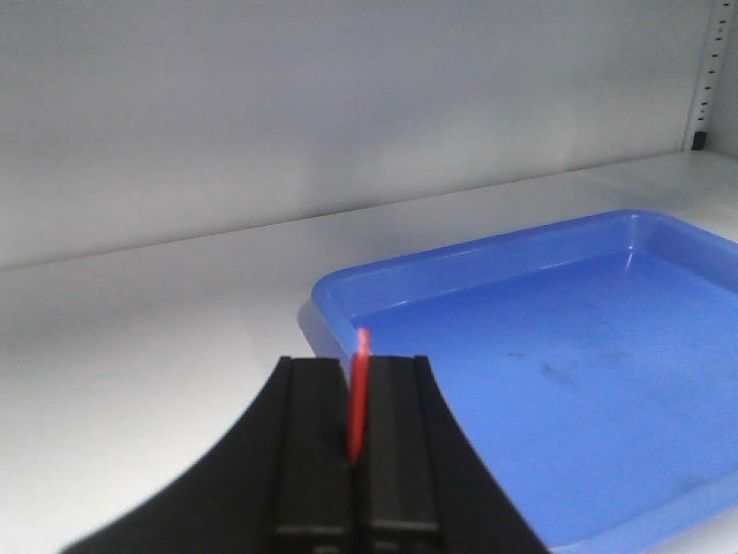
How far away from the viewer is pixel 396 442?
0.091 meters

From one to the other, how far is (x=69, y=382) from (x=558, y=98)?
580 mm

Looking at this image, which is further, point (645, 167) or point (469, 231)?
point (645, 167)

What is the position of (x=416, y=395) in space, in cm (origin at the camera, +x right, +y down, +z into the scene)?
(1.1, 2.6, 10.4)

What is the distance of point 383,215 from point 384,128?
0.302ft

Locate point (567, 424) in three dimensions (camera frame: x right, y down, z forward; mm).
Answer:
(116, 94, 314)

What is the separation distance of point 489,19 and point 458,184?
7.03 inches

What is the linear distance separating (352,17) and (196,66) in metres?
0.154

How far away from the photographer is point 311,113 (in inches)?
22.47

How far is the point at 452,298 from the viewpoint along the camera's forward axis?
43.8 cm

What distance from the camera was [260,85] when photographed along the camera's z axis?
54.1 cm

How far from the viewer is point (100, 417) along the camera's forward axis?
1.122ft

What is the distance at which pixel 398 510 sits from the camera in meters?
0.075

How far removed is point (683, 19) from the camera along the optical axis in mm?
684

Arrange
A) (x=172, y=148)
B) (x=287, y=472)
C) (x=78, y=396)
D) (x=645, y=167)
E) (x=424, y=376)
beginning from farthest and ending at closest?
1. (x=645, y=167)
2. (x=172, y=148)
3. (x=78, y=396)
4. (x=424, y=376)
5. (x=287, y=472)

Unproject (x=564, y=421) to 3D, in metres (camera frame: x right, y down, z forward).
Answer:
(0.115, 0.094, 0.316)

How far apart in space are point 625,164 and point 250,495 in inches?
29.69

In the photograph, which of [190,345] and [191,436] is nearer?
[191,436]

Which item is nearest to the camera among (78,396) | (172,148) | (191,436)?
(191,436)

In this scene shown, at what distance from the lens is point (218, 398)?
0.353 metres

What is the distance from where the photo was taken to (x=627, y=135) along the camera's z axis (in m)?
0.728

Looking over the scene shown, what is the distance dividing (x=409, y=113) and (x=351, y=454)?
21.81 inches

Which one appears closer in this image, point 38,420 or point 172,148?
point 38,420
